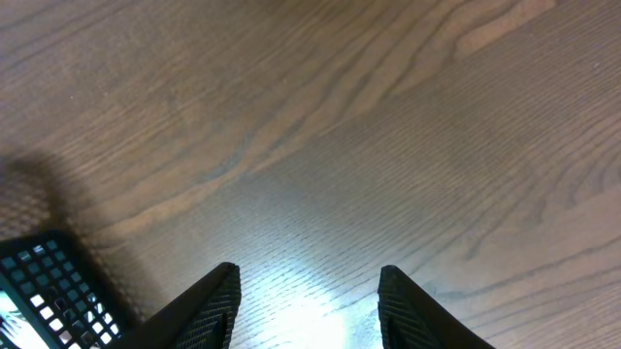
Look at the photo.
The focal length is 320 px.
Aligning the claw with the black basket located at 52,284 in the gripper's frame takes 217 mm left and 125 mm down.
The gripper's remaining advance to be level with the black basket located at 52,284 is 128 mm.
